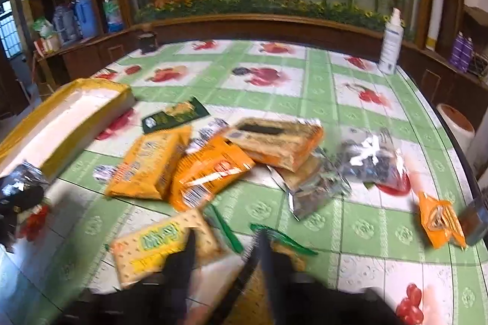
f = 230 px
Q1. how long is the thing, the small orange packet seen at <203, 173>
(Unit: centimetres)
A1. 8.7

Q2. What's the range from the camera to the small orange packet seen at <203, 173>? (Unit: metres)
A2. 0.222

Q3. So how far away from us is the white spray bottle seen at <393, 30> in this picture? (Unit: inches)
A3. 13.7

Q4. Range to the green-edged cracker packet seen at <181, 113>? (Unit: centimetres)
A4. 32.0

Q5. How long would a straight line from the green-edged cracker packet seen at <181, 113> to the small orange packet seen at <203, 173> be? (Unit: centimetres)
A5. 13.7

